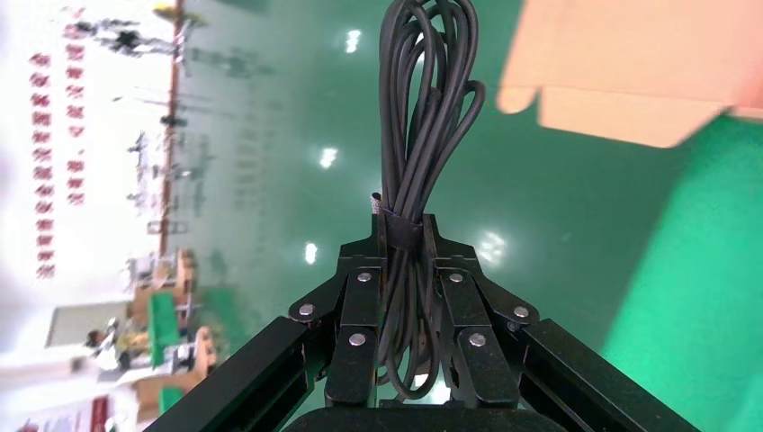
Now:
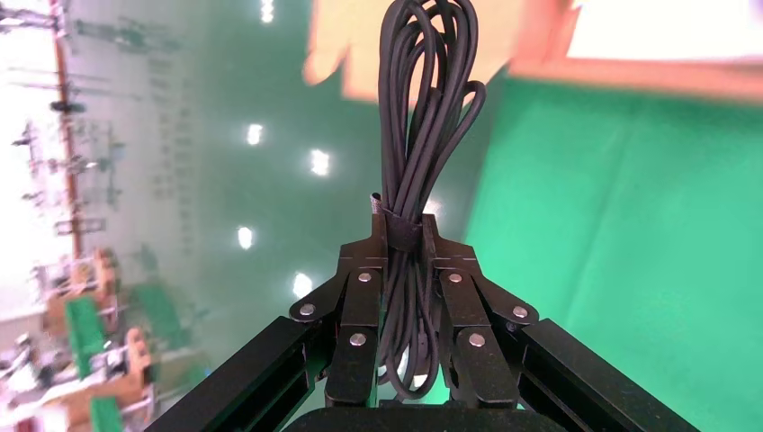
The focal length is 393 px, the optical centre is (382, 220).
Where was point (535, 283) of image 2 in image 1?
[728, 315]
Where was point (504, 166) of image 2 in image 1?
[700, 201]
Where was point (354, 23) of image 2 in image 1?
[539, 64]
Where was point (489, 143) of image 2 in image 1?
[684, 178]
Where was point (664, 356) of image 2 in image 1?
out of view
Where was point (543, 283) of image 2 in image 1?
[739, 315]
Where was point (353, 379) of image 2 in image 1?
on the gripper
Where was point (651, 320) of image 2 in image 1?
out of view
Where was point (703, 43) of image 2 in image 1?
out of view
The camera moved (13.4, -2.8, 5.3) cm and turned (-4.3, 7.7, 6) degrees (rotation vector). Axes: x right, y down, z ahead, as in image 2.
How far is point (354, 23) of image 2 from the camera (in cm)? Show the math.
Same point in image 1: (539, 64)
Lens distortion: small
Without the rotation = (539, 64) rotated by (4.3, -7.7, -6) degrees = (467, 23)
Disparity in x = 467 − 354 = 113 px
Pixels from centre = 467 − 382 = 85 px
Depth = (focal length × move right − pixels from centre × move ahead) / disparity = (393 × 13.4 − 85 × 5.3) / 113 = (5266.2 − 450.5) / 113 = 4815.7 / 113 = 42.6 cm
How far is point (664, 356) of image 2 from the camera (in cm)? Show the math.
Same point in image 1: out of view, so can't triangulate
Depth ≈ 27.8 cm
